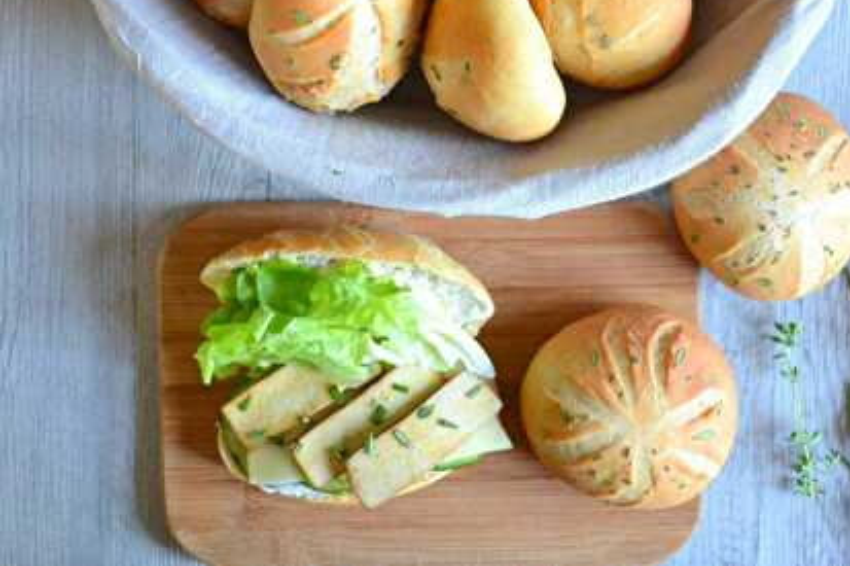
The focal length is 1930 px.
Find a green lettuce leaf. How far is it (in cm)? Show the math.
Pixel: (330, 324)
Endpoints: (208, 317), (474, 338)
Span in pixels = sqrt((474 - 208)**2 + (338 - 317)**2) = 267 px
Actual span ~ 10.2 cm
Depth = focal length * actual span / span in pixels = 1930 * 10.2 / 267 = 73.7 cm
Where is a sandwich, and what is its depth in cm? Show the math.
Pixel: (348, 363)
Endpoints: (200, 276), (509, 441)
Span in pixels = sqrt((509 - 200)**2 + (441 - 276)**2) = 350 px
Actual span ~ 13.6 cm
Depth = focal length * actual span / span in pixels = 1930 * 13.6 / 350 = 75.0 cm
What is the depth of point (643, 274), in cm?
78.4
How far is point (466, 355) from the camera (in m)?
0.76
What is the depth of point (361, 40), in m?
0.64
